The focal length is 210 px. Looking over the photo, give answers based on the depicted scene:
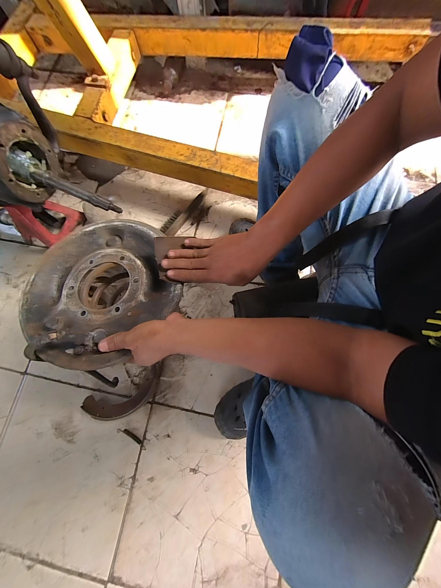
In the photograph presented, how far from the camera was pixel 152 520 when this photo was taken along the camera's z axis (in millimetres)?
525

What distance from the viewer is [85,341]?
30.9cm

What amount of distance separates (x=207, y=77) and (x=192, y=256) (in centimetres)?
100.2

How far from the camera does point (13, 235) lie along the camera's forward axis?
73.0 cm

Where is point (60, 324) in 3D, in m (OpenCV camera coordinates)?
(-0.257, 0.049, 0.331)

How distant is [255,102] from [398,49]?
0.490 m

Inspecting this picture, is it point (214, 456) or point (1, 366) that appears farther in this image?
point (1, 366)

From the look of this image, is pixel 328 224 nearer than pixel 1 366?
Yes

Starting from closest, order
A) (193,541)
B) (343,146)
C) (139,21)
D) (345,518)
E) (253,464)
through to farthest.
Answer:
(345,518) → (253,464) → (343,146) → (193,541) → (139,21)

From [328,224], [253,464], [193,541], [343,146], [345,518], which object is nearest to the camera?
[345,518]

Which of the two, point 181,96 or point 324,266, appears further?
point 181,96

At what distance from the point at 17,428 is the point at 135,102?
3.983 ft

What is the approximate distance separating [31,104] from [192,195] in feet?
1.453

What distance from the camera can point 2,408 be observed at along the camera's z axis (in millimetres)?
587

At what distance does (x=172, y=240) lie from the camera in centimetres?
37.0

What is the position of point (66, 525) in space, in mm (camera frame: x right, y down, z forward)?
(-390, 584, 520)

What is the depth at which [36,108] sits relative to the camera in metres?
0.432

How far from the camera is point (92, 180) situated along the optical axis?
776mm

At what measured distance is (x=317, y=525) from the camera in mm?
141

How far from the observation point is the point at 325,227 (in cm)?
35.2

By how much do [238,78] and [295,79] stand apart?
2.766 ft

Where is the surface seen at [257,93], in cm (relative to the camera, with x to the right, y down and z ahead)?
(15.5, -83.9, 86.3)

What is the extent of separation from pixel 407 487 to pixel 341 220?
0.329 meters
